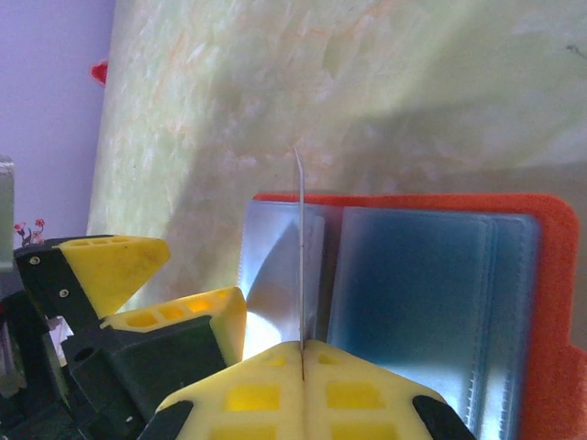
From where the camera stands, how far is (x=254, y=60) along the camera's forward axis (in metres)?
0.21

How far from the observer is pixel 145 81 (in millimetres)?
357

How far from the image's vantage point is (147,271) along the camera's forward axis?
24.1cm

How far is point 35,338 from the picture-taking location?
6.40 inches

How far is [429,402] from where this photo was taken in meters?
0.06

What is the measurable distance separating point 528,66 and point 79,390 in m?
0.18

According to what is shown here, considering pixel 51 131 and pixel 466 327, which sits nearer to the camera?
pixel 466 327

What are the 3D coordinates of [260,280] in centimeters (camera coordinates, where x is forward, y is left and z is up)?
(17.3, 1.7, -2.9)

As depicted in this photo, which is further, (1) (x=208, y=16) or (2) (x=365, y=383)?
(1) (x=208, y=16)

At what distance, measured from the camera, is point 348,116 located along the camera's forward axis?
14.7cm

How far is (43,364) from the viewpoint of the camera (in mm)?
148

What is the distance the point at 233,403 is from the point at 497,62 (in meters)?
0.12

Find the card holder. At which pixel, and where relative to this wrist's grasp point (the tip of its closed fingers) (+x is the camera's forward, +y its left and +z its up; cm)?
(548, 302), offset (-0.5, -6.1, 1.6)

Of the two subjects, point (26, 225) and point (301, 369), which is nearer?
point (301, 369)

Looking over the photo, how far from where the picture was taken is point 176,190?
0.28 meters

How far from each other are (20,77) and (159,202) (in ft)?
1.29

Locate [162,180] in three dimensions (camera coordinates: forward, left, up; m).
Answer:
(0.298, 0.112, 0.034)

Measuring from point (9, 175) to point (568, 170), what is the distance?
175mm
